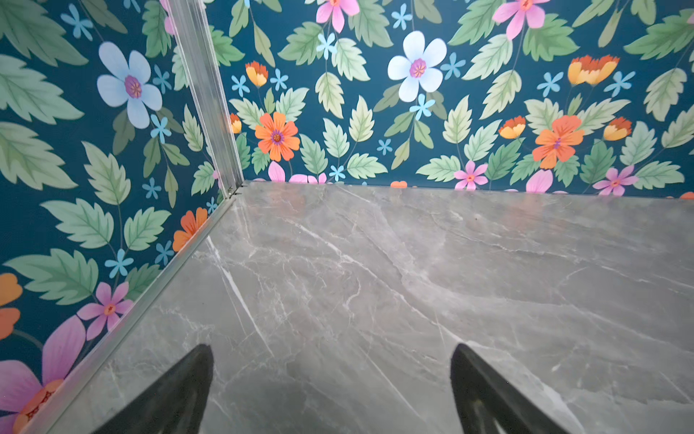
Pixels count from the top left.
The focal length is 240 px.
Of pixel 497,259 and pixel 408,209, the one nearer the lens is pixel 497,259.
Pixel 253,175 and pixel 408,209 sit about 32 cm from each other.
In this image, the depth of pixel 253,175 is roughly 51 cm.
